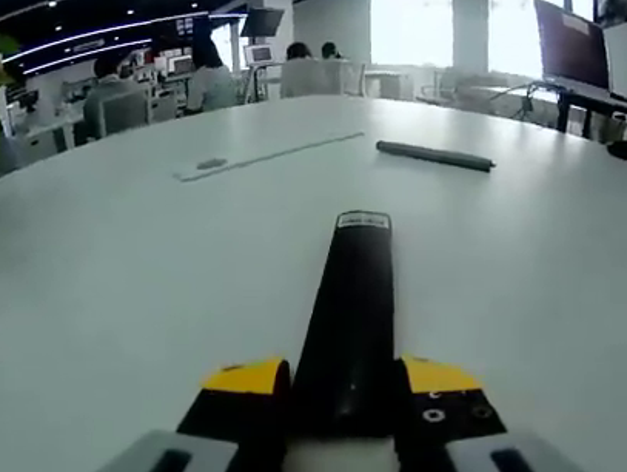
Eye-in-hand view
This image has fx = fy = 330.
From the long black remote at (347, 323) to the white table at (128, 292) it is 13.7 cm.
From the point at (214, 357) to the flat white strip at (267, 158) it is 30.7 cm.
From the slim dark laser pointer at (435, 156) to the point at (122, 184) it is 39.1 cm.
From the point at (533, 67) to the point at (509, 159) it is 431.0 cm.
